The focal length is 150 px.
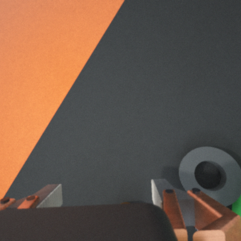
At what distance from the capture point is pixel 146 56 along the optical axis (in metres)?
0.26

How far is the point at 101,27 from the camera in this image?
123.1cm

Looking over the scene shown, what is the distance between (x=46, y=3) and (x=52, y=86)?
3.512 ft

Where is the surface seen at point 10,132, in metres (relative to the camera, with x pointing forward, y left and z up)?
(1.177, 0.847, -0.095)

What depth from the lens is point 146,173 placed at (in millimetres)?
201

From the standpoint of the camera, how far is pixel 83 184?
0.22 meters

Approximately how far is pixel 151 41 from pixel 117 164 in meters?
0.22

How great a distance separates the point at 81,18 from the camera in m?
1.34

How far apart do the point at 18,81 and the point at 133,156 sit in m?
1.50

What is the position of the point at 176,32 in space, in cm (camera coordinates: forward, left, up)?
(25.5, -9.8, 15.3)

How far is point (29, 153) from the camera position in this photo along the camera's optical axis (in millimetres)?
1061

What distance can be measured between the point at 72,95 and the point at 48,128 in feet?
0.25

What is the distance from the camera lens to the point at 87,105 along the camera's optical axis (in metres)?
0.27

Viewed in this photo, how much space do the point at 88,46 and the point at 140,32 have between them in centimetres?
106.4

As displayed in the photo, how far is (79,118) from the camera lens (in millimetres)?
262

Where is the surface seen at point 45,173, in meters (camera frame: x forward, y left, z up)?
(0.249, 0.123, -0.087)

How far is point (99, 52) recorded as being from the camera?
0.969ft

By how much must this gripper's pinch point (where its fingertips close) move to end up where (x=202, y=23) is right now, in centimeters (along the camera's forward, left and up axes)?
(13.6, -14.8, 21.5)

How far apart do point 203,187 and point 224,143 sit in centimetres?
6.1
